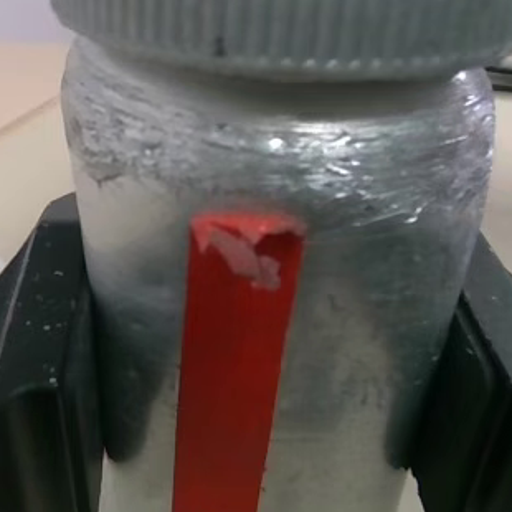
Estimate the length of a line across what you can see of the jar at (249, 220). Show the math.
Physical span ≈ 3.9 cm
Edges: (81, 220), (481, 220)
Span in the image = 481 - 81 = 400 px
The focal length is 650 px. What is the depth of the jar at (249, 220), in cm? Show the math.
Distance = focal length * physical span / span in the image = 650 * 3.9 / 400 = 6.3 cm
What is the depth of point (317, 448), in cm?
6.6
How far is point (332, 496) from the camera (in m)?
0.070
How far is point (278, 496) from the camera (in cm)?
6.9
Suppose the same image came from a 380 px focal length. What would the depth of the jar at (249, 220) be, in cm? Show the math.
Distance = focal length * physical span / span in the image = 380 * 3.9 / 400 = 3.7 cm
